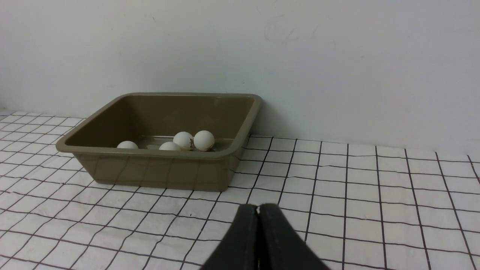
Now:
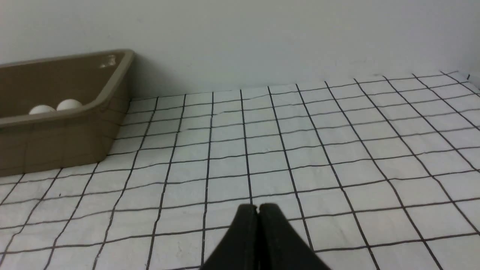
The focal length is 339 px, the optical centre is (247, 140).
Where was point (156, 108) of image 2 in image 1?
[270, 148]
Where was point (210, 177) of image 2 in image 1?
[309, 232]
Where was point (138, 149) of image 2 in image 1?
[252, 187]
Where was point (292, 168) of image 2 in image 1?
[386, 243]
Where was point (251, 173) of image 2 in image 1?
[347, 237]
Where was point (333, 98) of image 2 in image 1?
[441, 174]
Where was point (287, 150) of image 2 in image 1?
[384, 221]
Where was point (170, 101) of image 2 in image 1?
[282, 143]
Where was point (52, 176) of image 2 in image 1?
[186, 196]
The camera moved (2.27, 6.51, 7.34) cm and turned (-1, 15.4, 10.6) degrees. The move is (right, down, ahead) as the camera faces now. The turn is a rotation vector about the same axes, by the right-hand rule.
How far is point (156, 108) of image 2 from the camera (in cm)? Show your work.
In image 1: (270, 148)
Lens distortion: small
Without the rotation = (270, 148) rotated by (1, -15.4, -10.6) degrees = (179, 146)
Parallax in y = 146 − 108 = 38 px
Pixels from centre = 146 − 140 = 6 px
Depth = (focal length × move down − pixels from centre × move ahead) / parallax = (339 × 6.51 − 6 × 7.34) / 38 = (2206.89 − 44.04) / 38 = 2162.85 / 38 = 56.9 cm
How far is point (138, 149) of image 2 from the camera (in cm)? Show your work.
In image 1: (252, 187)
Lens distortion: small
Without the rotation = (252, 187) rotated by (1, -15.4, -10.6) degrees = (168, 189)
Parallax in y = 189 − 149 = 40 px
Pixels from centre = 189 − 140 = 49 px
Depth = (focal length × move down − pixels from centre × move ahead) / parallax = (339 × 6.51 − 49 × 7.34) / 40 = (2206.89 − 359.66) / 40 = 1847.23 / 40 = 46.2 cm
